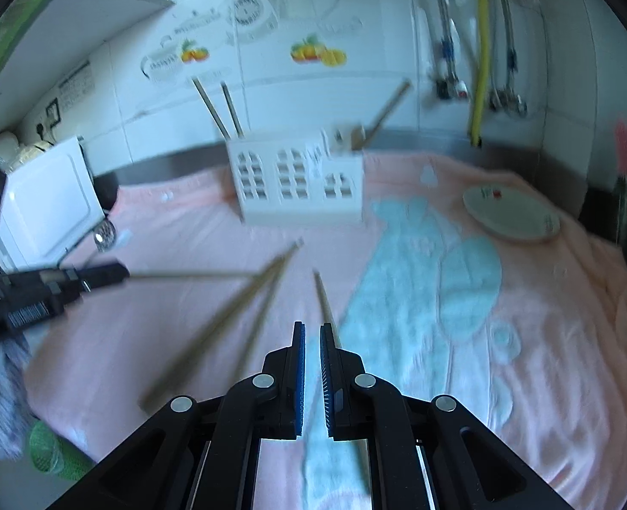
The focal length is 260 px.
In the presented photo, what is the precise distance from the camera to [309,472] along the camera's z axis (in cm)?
13.3

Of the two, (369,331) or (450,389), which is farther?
(369,331)

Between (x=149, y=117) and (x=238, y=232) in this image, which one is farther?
(x=149, y=117)

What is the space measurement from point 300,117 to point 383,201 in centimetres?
22.4

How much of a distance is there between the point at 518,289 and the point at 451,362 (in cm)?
14.4

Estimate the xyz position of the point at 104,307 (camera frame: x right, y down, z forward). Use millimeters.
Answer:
(-288, 70, 273)

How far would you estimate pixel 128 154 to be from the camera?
19.87 inches

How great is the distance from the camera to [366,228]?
1.236ft

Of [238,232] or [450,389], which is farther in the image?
[238,232]

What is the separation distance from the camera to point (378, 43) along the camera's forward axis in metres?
0.35

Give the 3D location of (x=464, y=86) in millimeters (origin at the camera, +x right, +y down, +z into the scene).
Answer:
(256, -287, 321)

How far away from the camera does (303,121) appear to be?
459 mm

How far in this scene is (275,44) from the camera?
14.39 inches

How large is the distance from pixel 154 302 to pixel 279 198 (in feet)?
0.73

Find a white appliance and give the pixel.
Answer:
[49, 204]

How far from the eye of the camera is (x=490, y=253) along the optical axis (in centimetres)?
30.4

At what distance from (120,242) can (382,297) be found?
477 mm

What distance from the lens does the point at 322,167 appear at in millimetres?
336
